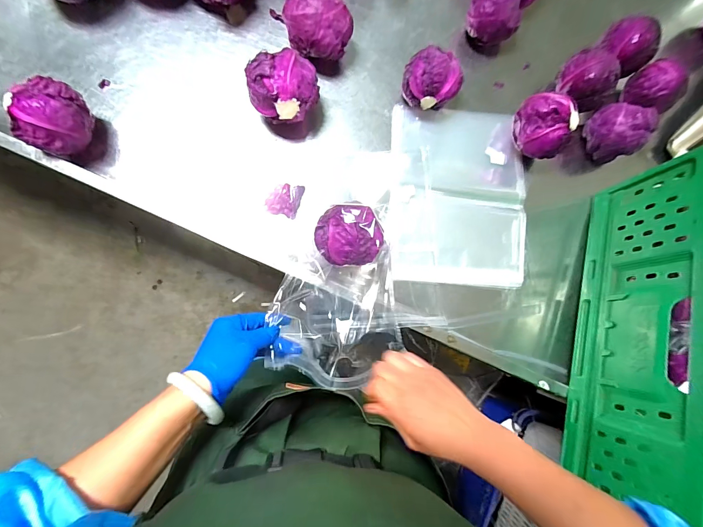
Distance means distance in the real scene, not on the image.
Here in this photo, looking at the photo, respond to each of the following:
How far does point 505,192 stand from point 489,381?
3.180 ft

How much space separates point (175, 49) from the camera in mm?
611

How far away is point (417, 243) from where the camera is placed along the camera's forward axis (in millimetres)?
641

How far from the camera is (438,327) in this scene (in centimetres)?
59.2

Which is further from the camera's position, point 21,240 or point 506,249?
point 21,240

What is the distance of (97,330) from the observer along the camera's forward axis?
1.243 metres

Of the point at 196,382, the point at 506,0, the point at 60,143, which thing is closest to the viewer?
the point at 196,382

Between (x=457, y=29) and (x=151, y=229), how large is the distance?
3.886 feet

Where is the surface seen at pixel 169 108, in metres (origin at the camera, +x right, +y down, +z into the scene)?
(-0.330, -0.282, 0.614)

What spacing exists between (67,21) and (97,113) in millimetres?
168

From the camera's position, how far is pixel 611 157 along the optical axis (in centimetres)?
64.5

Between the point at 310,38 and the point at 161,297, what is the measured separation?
3.657ft

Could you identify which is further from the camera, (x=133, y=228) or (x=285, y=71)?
(x=133, y=228)

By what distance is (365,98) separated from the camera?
2.085 ft

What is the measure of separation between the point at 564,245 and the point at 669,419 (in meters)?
0.371

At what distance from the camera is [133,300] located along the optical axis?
1266mm

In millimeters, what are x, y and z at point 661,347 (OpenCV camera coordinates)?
(434, 118, 477)

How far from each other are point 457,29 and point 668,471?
2.575 feet

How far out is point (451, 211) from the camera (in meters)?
0.642

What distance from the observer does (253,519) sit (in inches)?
7.88

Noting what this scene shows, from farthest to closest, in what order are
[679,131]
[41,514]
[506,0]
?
1. [679,131]
2. [506,0]
3. [41,514]

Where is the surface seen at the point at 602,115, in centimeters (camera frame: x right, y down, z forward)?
(46.0, -27.2, 62.3)

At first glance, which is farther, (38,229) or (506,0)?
(38,229)
